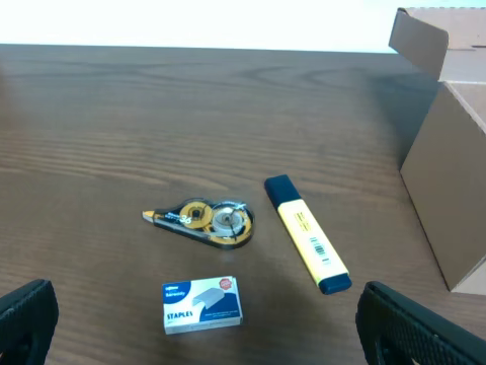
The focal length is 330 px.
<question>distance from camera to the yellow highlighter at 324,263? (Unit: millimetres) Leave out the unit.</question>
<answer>243</answer>
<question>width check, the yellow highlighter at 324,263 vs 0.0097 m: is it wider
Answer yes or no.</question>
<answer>yes</answer>
